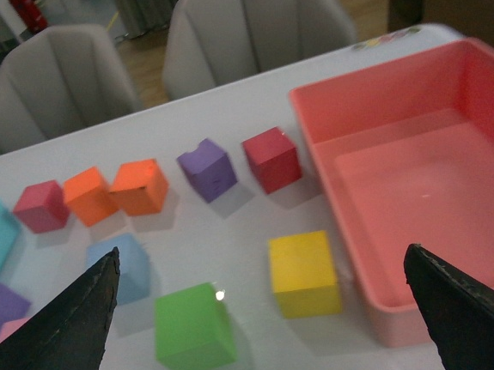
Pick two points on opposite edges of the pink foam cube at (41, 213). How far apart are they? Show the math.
Real span ≈ 8.2 cm
Edges: (32, 186), (48, 231)
Apparent span = √((48 - 32)² + (231 - 186)²) = 48 px
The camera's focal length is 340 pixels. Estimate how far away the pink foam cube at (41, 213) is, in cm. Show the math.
Depth = focal length × real span / apparent span = 340 × 8.2 / 48 = 58.1 cm
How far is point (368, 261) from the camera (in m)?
0.380
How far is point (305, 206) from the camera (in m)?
0.464
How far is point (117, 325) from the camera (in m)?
0.417
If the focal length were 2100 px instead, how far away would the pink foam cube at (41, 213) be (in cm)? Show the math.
Depth = focal length × real span / apparent span = 2100 × 8.2 / 48 = 358.8 cm
